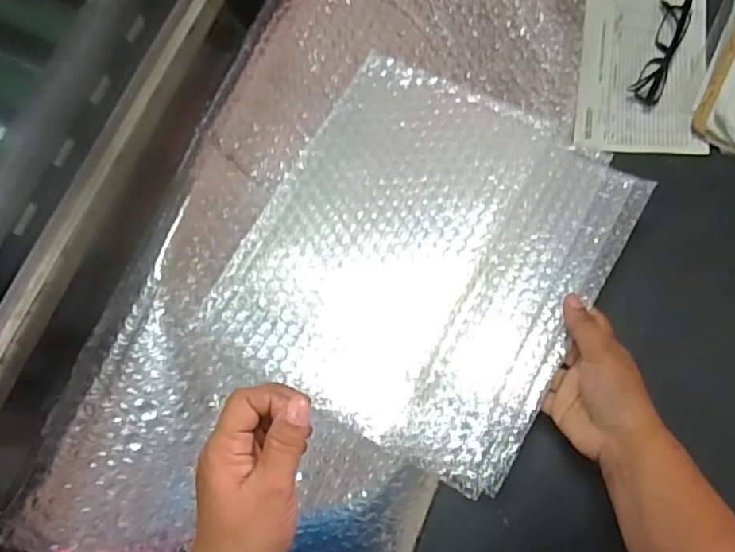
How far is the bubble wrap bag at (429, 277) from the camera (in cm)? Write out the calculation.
Edge pixels: (515, 109), (341, 422)
Real size ≈ 30.0 cm
Size in pixels = √((515 - 341)² + (422 - 109)²) = 358 px
Focal length ≈ 580 px
Depth = focal length × real size / size in pixels = 580 × 30.0 / 358 = 48.6 cm
